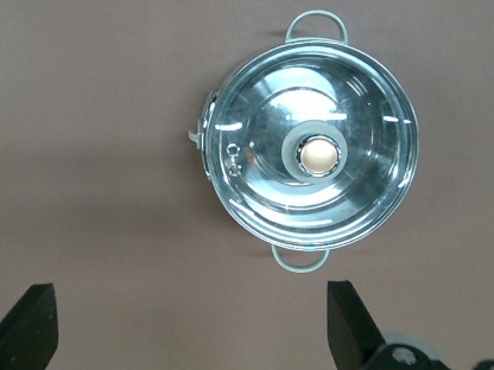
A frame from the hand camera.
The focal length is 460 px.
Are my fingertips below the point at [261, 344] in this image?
No.
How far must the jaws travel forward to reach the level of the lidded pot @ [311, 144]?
30.8 centimetres.
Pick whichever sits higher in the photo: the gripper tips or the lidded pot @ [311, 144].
The lidded pot @ [311, 144].
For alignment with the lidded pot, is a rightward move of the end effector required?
Yes.
